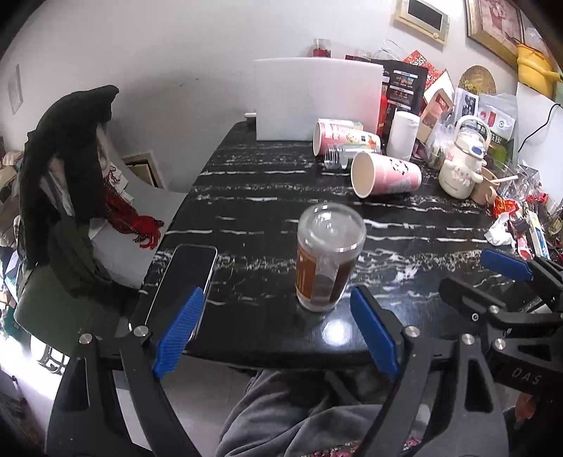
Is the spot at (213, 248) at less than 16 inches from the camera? Yep.
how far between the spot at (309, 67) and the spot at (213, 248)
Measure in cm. ~50.8 centimetres.
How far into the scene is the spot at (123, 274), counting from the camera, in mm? ~634 millimetres.
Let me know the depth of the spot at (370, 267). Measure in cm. ~28.8 centimetres.
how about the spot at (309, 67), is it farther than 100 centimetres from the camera Nope.
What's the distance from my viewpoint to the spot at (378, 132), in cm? ~55.8 centimetres.
